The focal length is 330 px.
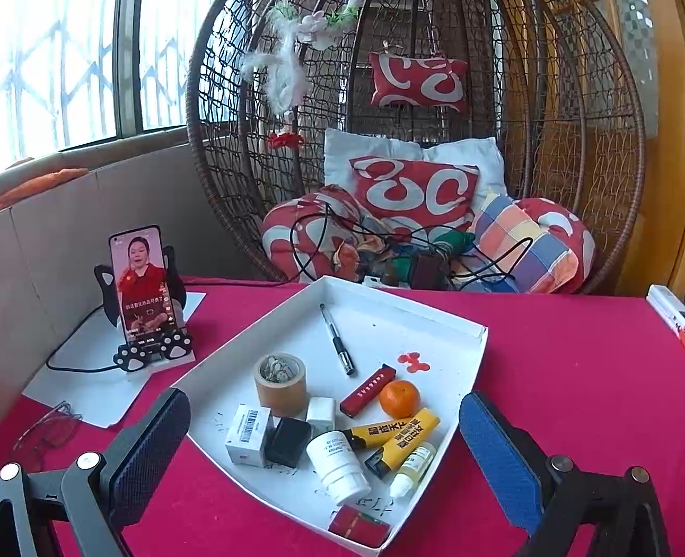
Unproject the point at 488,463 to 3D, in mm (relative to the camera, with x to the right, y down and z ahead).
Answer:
(46, 56, 82)

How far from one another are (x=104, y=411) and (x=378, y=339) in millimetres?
358

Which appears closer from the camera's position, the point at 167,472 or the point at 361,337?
the point at 167,472

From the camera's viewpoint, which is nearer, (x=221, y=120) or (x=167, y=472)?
(x=167, y=472)

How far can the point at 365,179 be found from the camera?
88.6 cm

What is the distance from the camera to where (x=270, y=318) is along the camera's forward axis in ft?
1.332

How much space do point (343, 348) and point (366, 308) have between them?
3.59 inches

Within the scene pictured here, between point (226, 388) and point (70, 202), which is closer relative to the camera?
point (226, 388)

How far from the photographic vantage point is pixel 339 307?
1.597 ft

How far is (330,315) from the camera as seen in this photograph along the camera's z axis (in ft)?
1.537

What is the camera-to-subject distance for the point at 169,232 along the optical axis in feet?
2.277

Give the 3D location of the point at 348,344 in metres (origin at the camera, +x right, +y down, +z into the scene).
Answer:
(0.007, 0.084, 0.413)

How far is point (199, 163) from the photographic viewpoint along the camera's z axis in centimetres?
51.7

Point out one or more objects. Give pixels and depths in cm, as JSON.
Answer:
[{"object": "white tray", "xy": [456, 353], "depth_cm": 39.5}, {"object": "red-covered worktop", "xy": [567, 382], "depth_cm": 33.5}, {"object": "barcode-labelled box", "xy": [249, 434], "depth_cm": 25.2}, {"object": "tangerine", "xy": [398, 398], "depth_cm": 29.8}, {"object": "pen", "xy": [336, 339], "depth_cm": 41.0}, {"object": "tape roll", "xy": [281, 385], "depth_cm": 28.7}]

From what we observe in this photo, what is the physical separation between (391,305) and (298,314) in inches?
5.14

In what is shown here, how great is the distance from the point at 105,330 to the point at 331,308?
14.35 inches

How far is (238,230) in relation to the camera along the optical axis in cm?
55.3

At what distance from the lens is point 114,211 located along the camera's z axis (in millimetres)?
501
